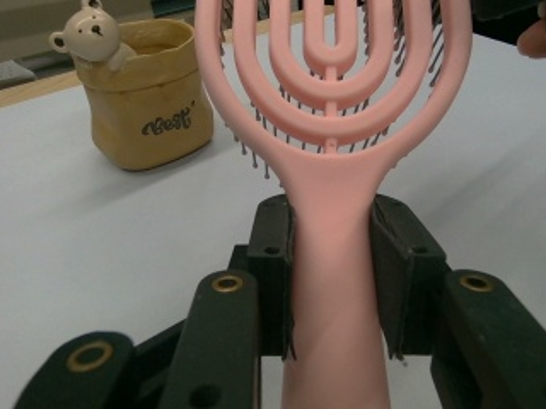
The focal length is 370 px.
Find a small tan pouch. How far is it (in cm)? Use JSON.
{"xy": [151, 106], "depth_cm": 22.8}
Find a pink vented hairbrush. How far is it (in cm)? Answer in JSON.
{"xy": [321, 132], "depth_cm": 8.2}
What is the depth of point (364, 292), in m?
0.082
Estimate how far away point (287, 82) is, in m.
0.083
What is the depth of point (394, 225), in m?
0.077
